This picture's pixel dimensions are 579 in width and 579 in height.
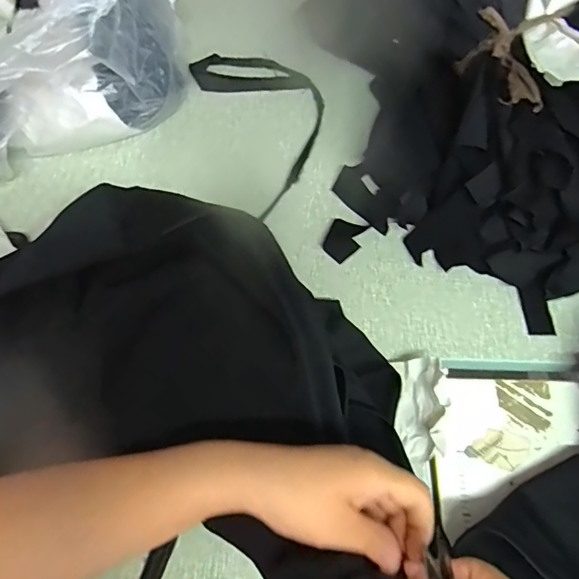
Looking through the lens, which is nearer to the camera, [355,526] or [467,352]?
[355,526]

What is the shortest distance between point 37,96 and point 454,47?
0.450 m

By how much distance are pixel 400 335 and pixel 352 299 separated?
0.059 meters

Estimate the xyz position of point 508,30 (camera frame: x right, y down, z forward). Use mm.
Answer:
(205, -242, 447)

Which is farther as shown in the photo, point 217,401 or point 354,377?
point 354,377

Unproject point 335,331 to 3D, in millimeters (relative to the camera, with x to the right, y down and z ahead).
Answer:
(43, 39, 456)

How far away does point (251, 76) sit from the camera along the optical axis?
25.10 inches

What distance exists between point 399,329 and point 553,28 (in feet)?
1.029

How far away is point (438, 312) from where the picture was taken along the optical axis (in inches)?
19.13

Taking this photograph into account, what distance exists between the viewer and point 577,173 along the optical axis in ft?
1.436

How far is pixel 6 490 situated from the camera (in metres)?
0.313

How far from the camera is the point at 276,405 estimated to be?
38.8 centimetres

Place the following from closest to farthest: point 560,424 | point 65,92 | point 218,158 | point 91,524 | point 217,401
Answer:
point 91,524 < point 217,401 < point 560,424 < point 65,92 < point 218,158

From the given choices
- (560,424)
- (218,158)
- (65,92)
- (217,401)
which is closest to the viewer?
(217,401)

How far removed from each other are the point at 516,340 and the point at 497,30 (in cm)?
29.6

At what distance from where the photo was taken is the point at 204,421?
37.8cm

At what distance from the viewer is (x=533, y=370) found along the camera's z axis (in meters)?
0.454

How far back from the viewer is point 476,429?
0.425 meters

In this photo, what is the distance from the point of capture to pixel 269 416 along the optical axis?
0.386 m

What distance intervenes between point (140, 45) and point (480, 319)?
18.35 inches

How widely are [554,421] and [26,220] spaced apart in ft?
1.902

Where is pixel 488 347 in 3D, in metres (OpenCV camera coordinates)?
(0.195, 0.057, 0.470)
